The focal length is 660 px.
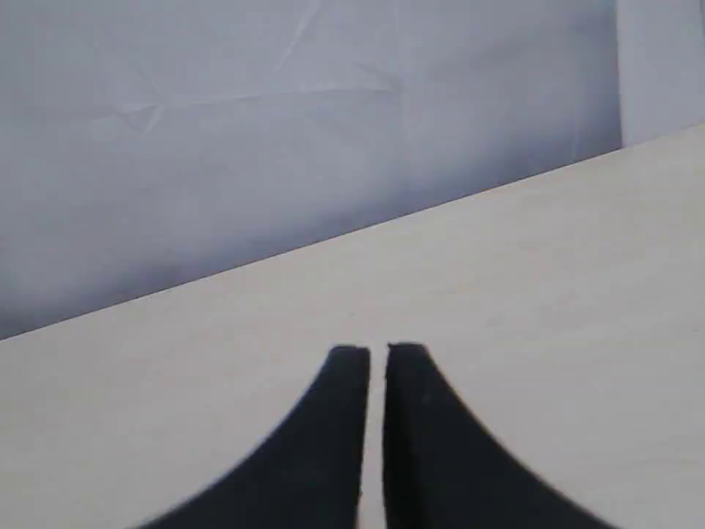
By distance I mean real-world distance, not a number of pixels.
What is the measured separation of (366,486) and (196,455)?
0.131 m

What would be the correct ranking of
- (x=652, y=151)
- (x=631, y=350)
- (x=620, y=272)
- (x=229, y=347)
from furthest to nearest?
(x=652, y=151)
(x=229, y=347)
(x=620, y=272)
(x=631, y=350)

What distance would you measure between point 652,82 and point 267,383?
0.485 m

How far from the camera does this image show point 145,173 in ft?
2.233

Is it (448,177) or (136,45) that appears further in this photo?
(448,177)

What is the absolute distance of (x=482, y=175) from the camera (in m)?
0.713

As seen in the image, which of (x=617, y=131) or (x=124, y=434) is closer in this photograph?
(x=124, y=434)

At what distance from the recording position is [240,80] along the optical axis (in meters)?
0.646

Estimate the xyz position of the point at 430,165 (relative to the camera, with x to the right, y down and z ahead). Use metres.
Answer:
(0.084, -0.106, 0.703)

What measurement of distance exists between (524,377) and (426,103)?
0.348m

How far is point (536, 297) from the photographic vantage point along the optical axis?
49.2cm

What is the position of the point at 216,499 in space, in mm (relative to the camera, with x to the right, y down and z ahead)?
(-14, 24, 67)

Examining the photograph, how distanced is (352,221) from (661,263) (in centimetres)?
33.5

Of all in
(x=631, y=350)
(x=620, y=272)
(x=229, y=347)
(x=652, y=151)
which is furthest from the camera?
(x=652, y=151)

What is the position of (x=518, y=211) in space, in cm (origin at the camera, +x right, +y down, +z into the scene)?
(15.9, -5.0, 62.7)

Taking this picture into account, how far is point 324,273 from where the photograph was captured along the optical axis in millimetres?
630

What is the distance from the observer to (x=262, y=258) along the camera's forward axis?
0.736m

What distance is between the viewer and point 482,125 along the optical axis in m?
0.688

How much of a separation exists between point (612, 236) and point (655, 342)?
0.479ft

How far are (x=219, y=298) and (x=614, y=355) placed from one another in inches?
14.88

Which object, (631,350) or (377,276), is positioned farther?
(377,276)

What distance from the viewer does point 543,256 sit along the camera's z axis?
0.542 metres

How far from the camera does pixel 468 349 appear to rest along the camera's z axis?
461 millimetres
